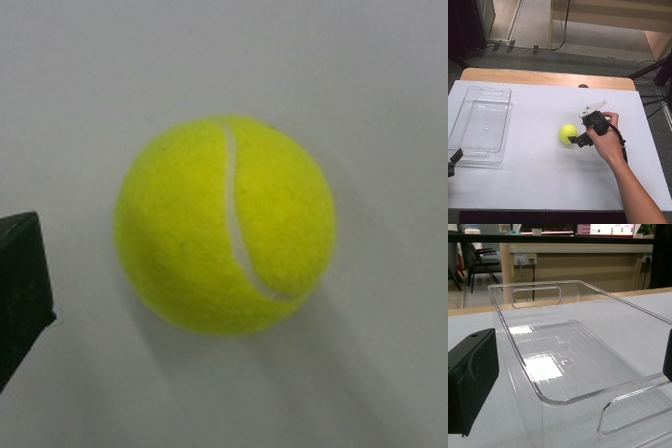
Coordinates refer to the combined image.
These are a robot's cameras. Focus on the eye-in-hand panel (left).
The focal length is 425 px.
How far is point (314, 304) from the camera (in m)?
0.159
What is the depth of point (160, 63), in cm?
19.8
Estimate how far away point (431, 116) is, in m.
0.185
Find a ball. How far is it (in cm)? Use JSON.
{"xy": [224, 223], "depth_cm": 10.3}
